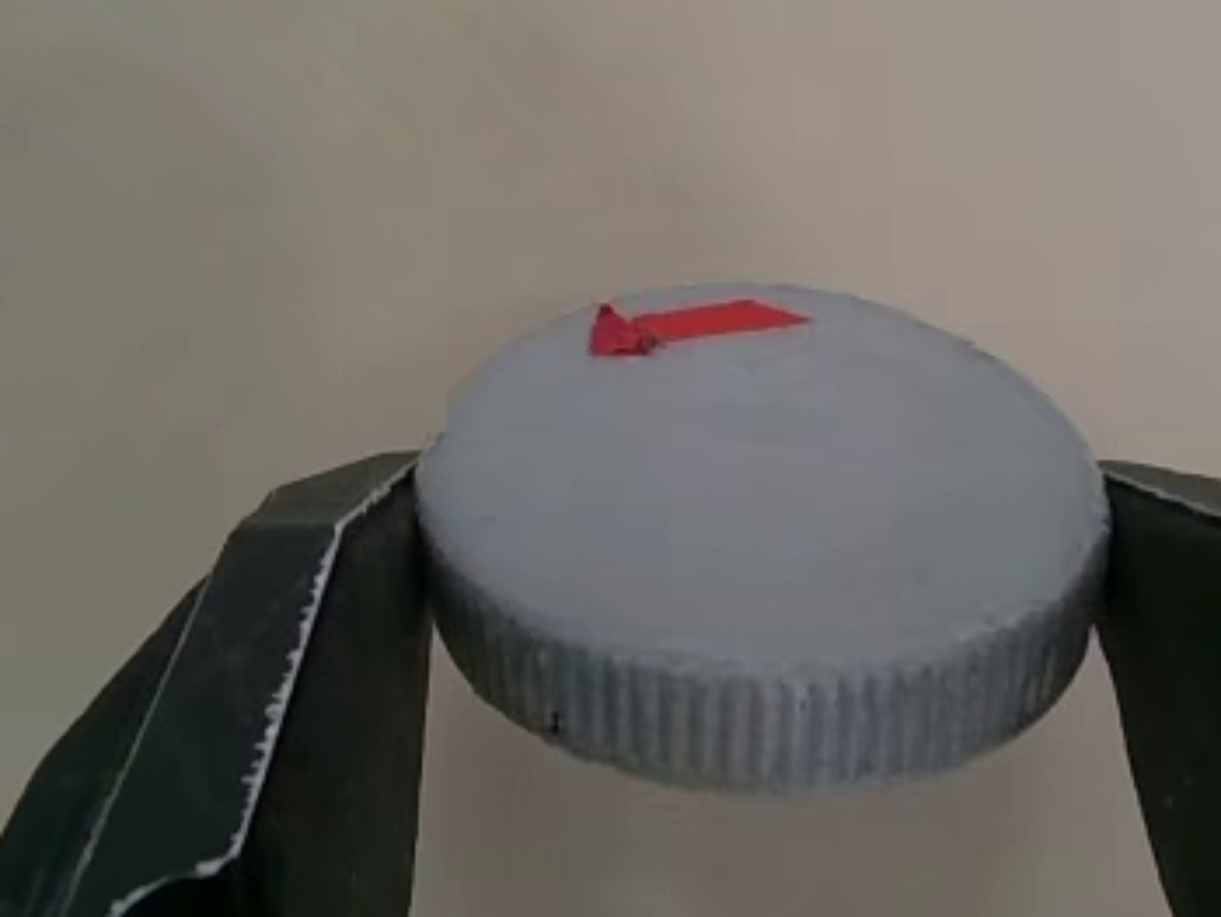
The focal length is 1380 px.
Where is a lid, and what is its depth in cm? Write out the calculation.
Pixel: (765, 528)
Opposite edges: (427, 536), (1107, 536)
Span in the image = 1107 - 427 = 680 px
Actual span: about 4.3 cm
Distance = focal length * actual span / span in the image = 1380 * 4.3 / 680 = 8.7 cm
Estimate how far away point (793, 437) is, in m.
0.095
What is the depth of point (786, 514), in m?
0.087
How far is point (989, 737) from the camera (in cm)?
7.9
